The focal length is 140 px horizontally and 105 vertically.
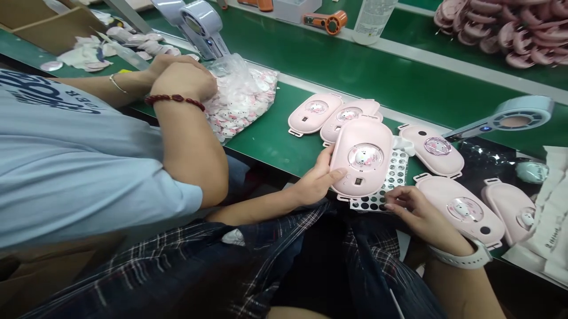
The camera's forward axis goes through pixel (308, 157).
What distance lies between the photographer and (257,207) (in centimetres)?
22.8

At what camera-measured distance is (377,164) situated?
219mm

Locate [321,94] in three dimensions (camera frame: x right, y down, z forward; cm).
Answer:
(3.5, -22.8, 37.7)

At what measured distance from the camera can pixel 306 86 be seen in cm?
40.3

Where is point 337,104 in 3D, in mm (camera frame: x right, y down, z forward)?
(74, -179, 352)

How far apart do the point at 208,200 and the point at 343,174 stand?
221mm

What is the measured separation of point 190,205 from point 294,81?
465mm

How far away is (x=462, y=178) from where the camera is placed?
1.044 feet

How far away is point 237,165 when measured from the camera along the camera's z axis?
474 millimetres

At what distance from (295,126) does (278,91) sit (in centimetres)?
17.3

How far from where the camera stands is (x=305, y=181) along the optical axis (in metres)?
0.21

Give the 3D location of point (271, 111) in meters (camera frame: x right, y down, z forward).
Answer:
(-0.101, -0.170, 0.378)

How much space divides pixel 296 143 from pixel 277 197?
179mm

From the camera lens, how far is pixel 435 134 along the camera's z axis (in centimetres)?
33.8

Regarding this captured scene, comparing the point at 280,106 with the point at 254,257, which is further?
the point at 280,106

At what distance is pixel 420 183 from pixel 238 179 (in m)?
0.54

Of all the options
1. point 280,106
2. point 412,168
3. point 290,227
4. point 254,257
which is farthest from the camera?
point 280,106

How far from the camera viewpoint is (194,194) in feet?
0.63

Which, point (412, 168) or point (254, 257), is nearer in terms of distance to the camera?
point (254, 257)

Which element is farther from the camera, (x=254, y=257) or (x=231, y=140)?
(x=231, y=140)

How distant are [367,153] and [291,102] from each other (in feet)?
0.96

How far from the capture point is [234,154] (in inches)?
18.22

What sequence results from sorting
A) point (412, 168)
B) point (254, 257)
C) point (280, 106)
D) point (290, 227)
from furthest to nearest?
point (280, 106)
point (412, 168)
point (290, 227)
point (254, 257)
